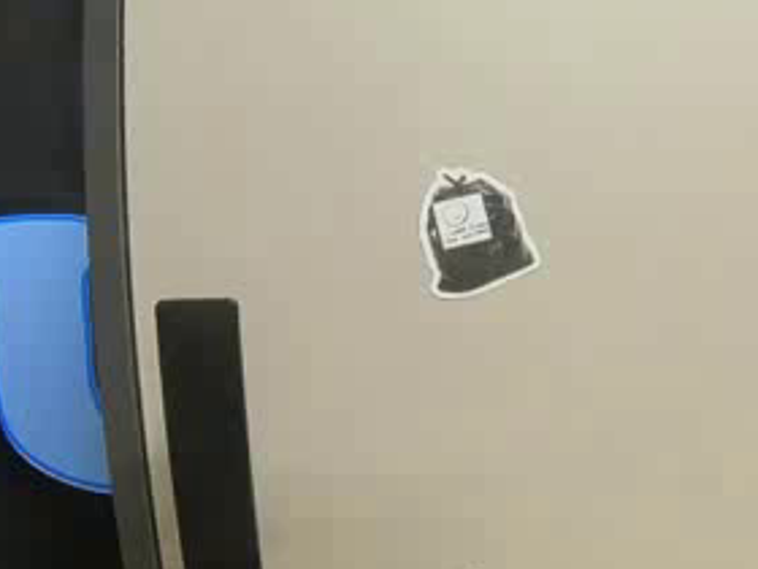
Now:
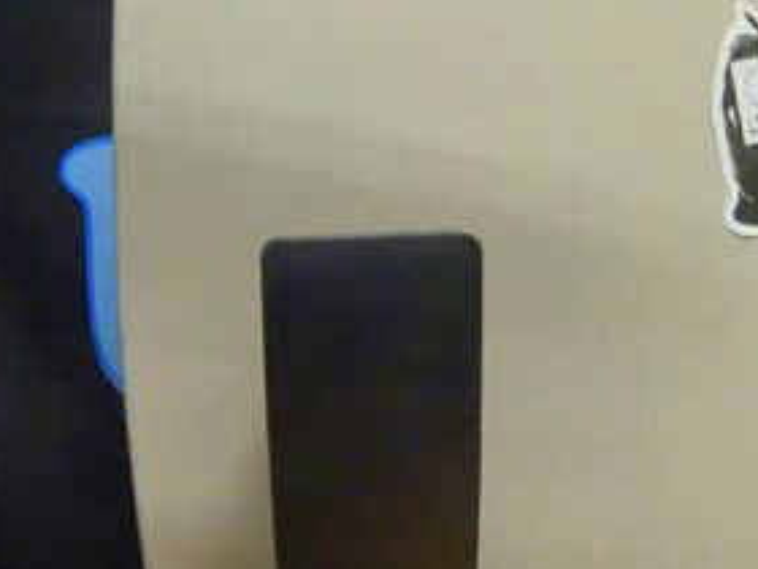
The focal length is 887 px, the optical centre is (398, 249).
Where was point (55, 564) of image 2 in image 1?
out of view
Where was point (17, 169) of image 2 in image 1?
out of view
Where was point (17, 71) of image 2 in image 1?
out of view
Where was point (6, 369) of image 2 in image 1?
out of view
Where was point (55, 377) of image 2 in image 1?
out of view
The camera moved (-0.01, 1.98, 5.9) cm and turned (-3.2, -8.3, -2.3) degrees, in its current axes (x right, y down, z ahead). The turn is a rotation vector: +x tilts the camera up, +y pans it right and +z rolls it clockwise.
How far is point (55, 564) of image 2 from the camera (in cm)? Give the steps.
Match in image 1: out of view, so can't triangulate
Depth by eye ≈ 74.8 cm
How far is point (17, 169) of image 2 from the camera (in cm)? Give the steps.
Match in image 1: out of view, so can't triangulate
Depth by eye ≈ 73.4 cm
